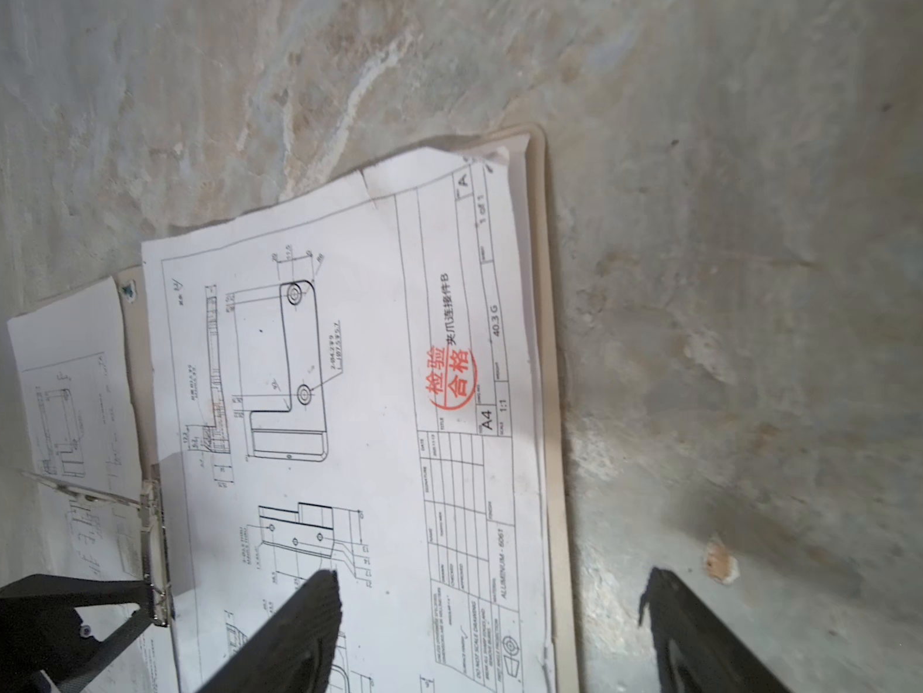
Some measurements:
If the end effector should aim straight at the red stamp at 449,381, what in-plane move is needed?
Left 1 centimeter, up 2 centimeters.
How far should the hand move laterally to line up with the white line-drawn sheet at 67,340?
Left 31 centimeters.
Advance the TCP 2.6 centimeters along its approach direction: would it remain short of the red stamp at 449,381? Yes or no?
Yes.
